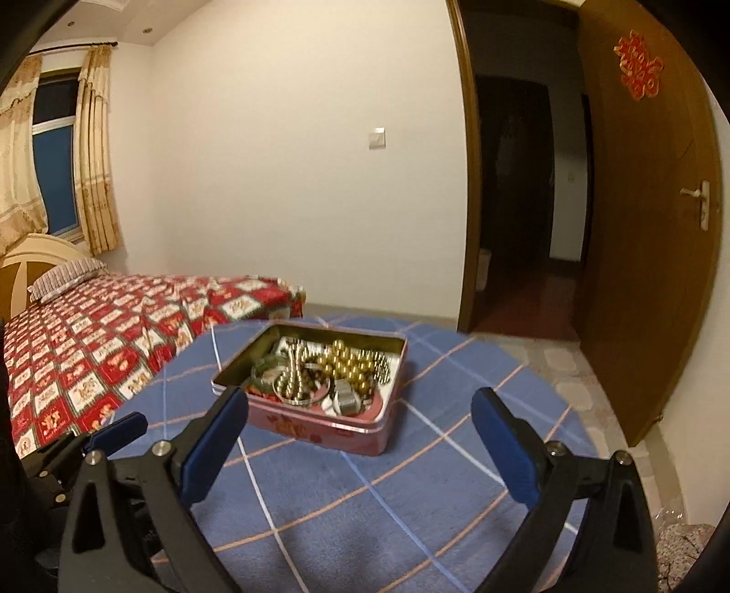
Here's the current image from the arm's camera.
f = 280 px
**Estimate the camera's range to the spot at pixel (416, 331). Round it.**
approx. 0.4 meters

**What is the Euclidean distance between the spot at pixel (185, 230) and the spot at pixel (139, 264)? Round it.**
approx. 0.6 meters

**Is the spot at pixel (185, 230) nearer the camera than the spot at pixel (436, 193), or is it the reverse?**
the spot at pixel (436, 193)

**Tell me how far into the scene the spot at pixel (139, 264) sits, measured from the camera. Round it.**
approx. 1.8 meters

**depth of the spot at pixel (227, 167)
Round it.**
approx. 1.5 meters

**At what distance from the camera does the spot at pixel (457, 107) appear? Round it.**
approx. 1.0 meters

